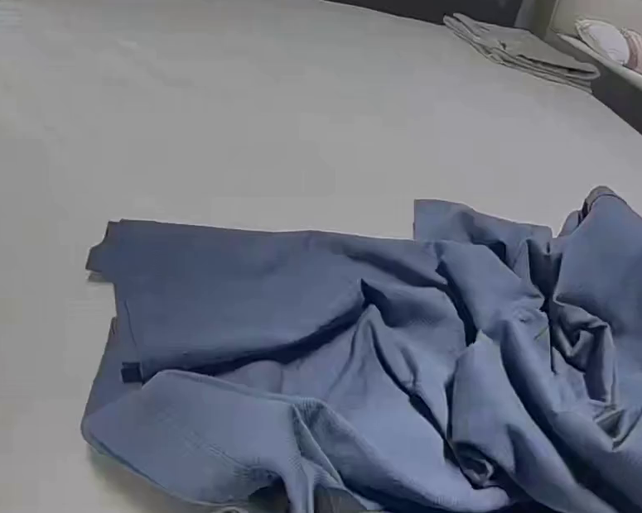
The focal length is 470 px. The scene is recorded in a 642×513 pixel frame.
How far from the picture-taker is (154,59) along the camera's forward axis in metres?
0.54

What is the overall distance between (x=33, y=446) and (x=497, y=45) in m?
1.07

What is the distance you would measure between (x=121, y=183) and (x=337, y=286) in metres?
0.18

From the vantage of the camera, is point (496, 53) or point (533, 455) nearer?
point (533, 455)

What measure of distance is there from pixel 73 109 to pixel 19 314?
0.27 meters

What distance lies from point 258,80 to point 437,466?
0.47 metres

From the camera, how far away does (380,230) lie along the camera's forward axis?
329mm

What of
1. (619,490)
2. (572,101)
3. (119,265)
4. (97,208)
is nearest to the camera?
(619,490)

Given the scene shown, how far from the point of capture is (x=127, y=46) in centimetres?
57.5

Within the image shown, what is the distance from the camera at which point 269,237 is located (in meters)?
0.28

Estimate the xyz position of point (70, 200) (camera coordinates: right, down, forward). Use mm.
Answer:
(-172, -41, 294)

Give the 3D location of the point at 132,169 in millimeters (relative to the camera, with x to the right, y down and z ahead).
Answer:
(-142, -68, 335)

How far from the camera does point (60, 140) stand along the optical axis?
35.4cm

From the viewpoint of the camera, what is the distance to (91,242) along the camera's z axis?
0.27m

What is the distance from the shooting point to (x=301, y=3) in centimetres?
102.9

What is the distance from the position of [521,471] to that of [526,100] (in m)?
0.72

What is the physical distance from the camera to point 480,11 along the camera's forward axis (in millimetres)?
2615

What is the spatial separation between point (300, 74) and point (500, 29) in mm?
846

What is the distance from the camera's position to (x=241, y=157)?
375 mm

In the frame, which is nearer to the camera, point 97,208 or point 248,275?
point 248,275

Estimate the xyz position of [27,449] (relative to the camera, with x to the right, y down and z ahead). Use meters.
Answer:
(-0.124, 0.079, 0.162)

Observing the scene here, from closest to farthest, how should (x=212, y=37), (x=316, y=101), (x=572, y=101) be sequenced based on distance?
1. (x=316, y=101)
2. (x=212, y=37)
3. (x=572, y=101)

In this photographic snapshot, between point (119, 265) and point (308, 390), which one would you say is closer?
point (308, 390)
